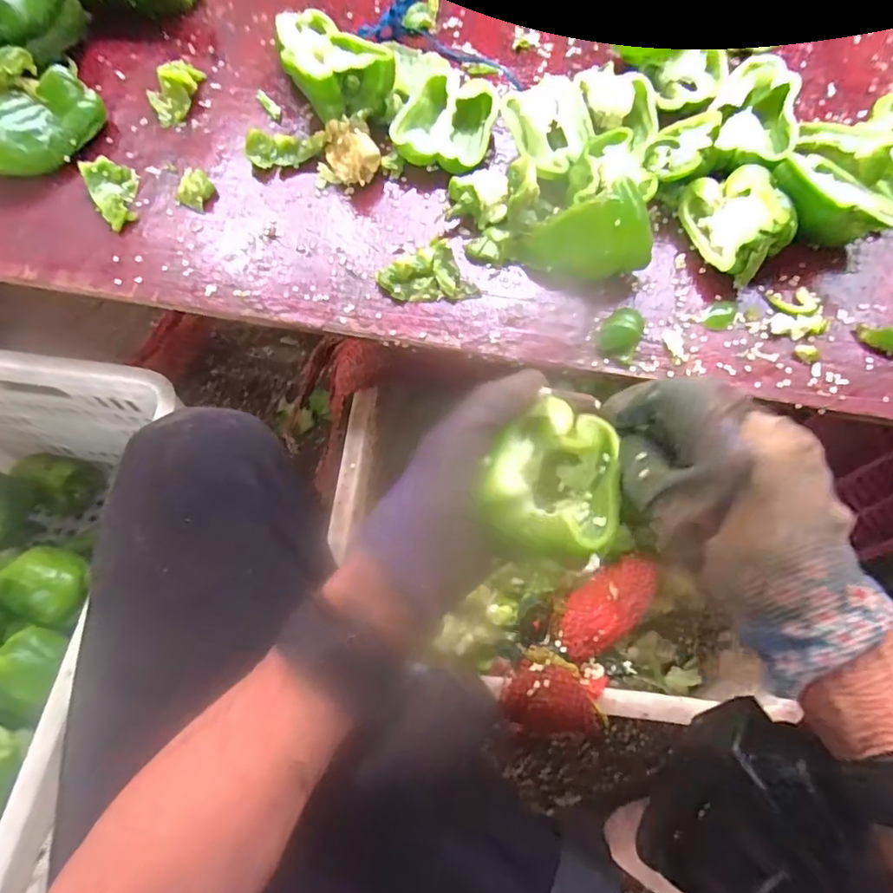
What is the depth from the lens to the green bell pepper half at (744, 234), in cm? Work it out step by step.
Opposite edges: (684, 186), (755, 276)
True span parallel to the image plane ≈ 8.8 cm
Span in pixels = sqrt((755 - 684)^2 + (276 - 186)^2) = 115 px
Focal length ≈ 540 px
Distance from the camera = focal length * true span / span in pixels = 540 * 8.8 / 115 = 41.3 cm
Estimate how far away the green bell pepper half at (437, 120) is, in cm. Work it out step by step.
Opposite edges: (454, 68), (417, 167)
True span parallel to the image plane ≈ 9.5 cm
Span in pixels = sqrt((454 - 417)^2 + (167 - 68)^2) = 106 px
Distance from the camera = focal length * true span / span in pixels = 540 * 9.5 / 106 = 48.4 cm
